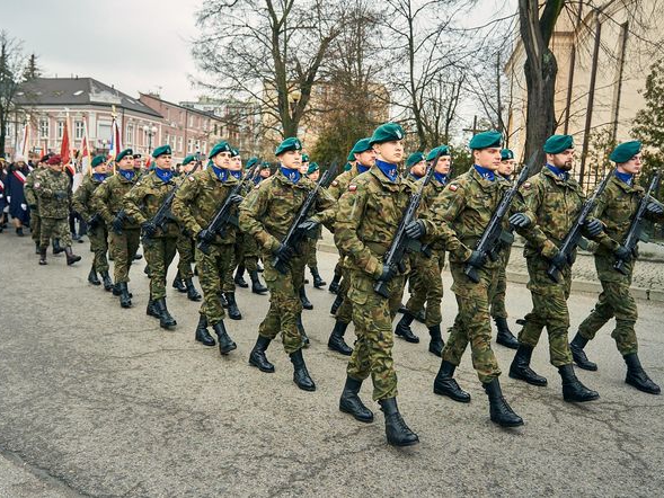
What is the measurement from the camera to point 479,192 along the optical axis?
4.59 metres

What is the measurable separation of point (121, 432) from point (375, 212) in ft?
7.47

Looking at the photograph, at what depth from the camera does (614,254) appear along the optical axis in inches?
202

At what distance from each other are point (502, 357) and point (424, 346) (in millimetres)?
846

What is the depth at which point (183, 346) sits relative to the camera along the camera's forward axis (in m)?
5.84

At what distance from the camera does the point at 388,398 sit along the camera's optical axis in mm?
3804

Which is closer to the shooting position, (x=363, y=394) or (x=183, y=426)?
(x=183, y=426)

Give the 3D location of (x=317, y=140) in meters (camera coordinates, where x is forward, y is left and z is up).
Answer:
(31.36, 0.81, 6.05)

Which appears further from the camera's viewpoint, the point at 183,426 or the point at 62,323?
the point at 62,323

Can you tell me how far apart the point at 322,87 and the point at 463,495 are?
77.3 feet

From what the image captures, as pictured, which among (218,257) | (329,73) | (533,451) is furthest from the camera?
(329,73)

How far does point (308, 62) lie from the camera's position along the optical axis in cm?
2481

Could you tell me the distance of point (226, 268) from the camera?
6176mm

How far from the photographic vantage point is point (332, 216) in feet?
15.4

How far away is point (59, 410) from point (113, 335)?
209cm

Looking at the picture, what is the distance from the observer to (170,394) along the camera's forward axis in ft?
14.7

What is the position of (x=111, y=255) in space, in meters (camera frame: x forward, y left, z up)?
(7.88, 3.06, -0.09)

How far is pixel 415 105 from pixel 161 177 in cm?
1373

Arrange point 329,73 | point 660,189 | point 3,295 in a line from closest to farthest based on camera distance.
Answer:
point 3,295 < point 660,189 < point 329,73

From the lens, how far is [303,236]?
196 inches

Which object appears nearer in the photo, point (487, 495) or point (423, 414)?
point (487, 495)

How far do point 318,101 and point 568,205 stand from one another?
2237 centimetres

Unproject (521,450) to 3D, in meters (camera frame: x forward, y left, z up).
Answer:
(3.70, -1.25, -1.33)
